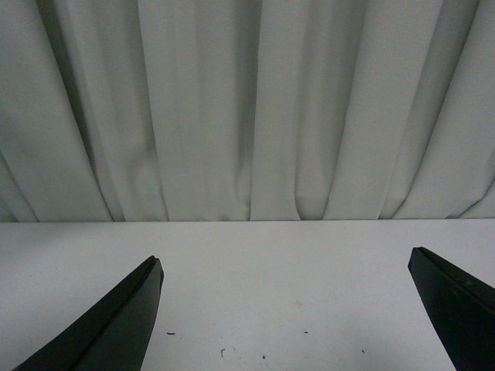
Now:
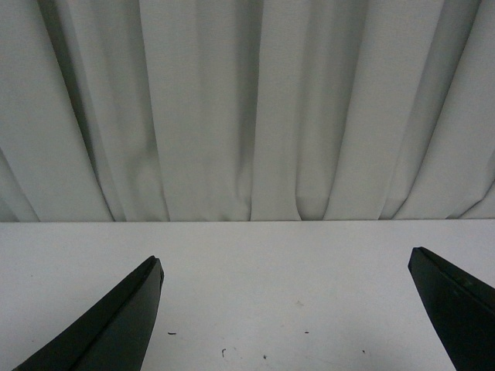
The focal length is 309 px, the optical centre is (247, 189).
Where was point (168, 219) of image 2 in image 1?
[168, 219]
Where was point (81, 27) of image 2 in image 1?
[79, 27]
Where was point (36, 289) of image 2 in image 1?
[36, 289]
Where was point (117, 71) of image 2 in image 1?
[115, 71]
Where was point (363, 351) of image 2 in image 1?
[363, 351]
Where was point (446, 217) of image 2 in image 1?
[446, 217]
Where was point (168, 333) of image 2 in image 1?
[167, 333]
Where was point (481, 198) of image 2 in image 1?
[481, 197]
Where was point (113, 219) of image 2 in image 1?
[112, 219]
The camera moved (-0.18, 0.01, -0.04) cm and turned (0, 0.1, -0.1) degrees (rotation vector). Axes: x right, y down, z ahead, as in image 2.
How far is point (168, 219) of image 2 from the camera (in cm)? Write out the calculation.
In image 1: (168, 219)
Lens distortion: small
With the camera's turn undone = (168, 219) rotated by (0, -0.1, 0.1) degrees = (167, 219)
Disparity in x = 167 - 168 = -1 px, too small to triangulate
Estimated depth ≈ 53.3 cm
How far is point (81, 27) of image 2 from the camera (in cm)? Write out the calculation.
In image 1: (79, 27)
Lens distortion: small
With the camera's turn undone = (79, 27) rotated by (0, -0.1, 0.1) degrees = (79, 27)
Disparity in x = 79 - 81 = -2 px, too small to triangulate
Estimated depth ≈ 34.6 cm
